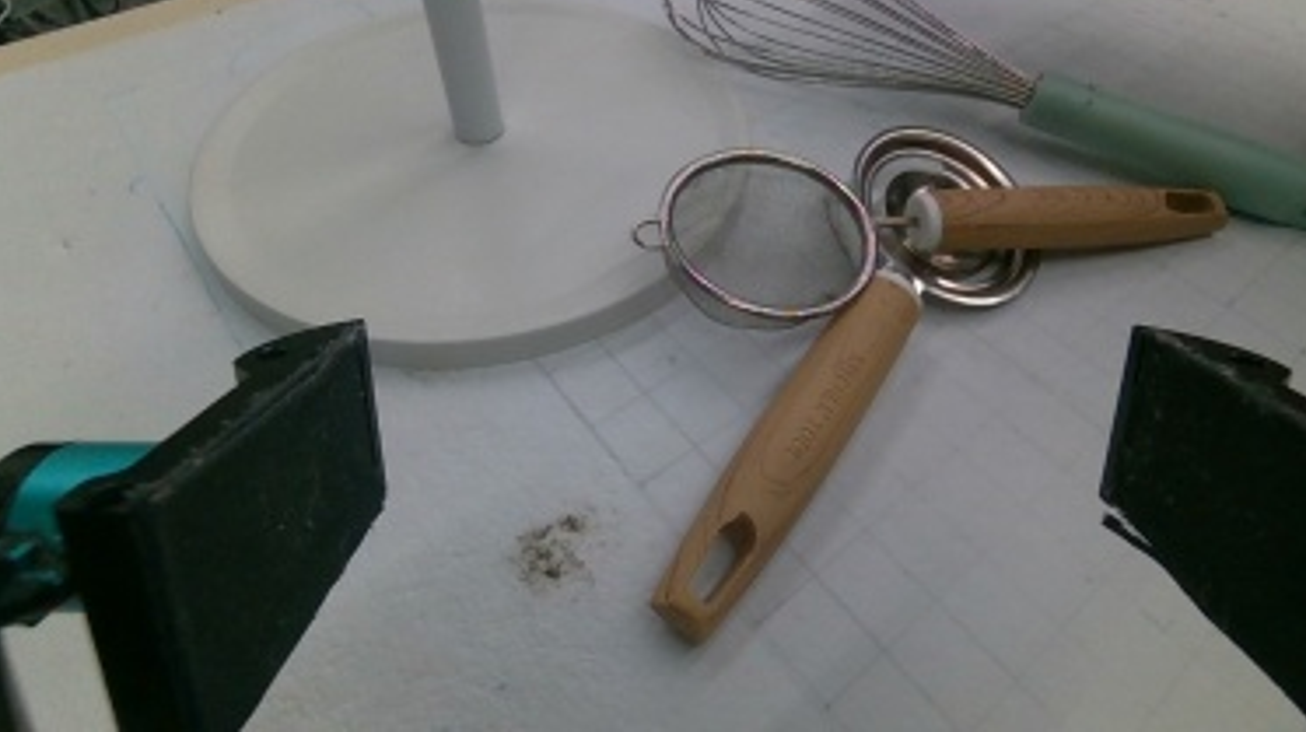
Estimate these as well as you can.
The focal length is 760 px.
If the wooden handle at 793,446 and the mint-green handle at 1174,152 swapped places, on which side of the wooden handle at 793,446 would the mint-green handle at 1174,152 then be in the image, right or left?
=> Left.
If the arm slides the mint-green handle at 1174,152 to the left in the image, does that move it toward or away from the wooden handle at 793,446?
=> Toward.
